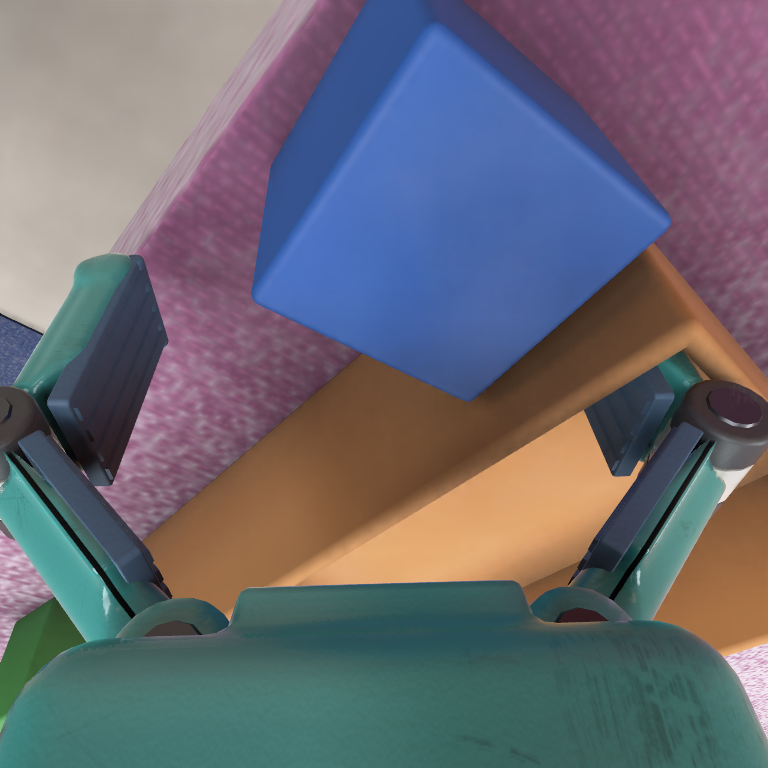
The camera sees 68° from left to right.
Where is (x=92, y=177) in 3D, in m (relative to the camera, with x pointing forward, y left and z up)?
(0.958, 0.487, 0.345)

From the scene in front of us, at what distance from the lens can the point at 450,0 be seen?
3.64 inches

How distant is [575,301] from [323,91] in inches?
2.41

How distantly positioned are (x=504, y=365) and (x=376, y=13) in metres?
0.064

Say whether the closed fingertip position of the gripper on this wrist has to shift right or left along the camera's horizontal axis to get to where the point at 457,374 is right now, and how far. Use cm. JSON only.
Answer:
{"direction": "right", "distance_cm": 1.9}

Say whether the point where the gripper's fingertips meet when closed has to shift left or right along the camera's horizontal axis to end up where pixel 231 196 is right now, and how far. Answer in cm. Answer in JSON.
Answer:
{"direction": "left", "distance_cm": 3.1}

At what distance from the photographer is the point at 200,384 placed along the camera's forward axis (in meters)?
0.177

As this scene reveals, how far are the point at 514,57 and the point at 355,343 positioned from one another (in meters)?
0.056

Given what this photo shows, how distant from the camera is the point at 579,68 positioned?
0.119 metres

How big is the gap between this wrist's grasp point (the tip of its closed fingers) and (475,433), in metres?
0.042

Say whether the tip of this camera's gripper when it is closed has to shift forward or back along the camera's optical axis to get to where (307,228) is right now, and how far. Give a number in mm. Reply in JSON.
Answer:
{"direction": "back", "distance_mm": 49}

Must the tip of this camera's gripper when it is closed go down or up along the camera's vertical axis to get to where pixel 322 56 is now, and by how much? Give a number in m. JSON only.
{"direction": "up", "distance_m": 0.045}

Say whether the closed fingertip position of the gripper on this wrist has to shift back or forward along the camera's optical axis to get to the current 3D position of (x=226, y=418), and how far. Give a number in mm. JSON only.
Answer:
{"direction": "forward", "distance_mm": 54}

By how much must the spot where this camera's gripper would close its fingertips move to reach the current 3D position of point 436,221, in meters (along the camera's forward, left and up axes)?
(-0.048, -0.013, 0.005)

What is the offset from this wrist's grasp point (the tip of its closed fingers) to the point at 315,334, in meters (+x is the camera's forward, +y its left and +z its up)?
(0.031, 0.015, -0.006)

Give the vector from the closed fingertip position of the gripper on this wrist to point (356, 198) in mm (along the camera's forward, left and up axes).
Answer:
(-52, -1, 7)

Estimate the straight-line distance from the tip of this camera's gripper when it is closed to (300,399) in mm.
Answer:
61

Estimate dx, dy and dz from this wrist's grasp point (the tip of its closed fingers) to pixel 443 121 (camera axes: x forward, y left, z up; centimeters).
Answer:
(-5.9, -1.3, 1.5)

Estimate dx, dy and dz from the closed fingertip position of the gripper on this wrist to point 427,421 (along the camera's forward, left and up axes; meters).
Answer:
(-0.003, -0.015, -0.029)

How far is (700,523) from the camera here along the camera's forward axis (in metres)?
0.091
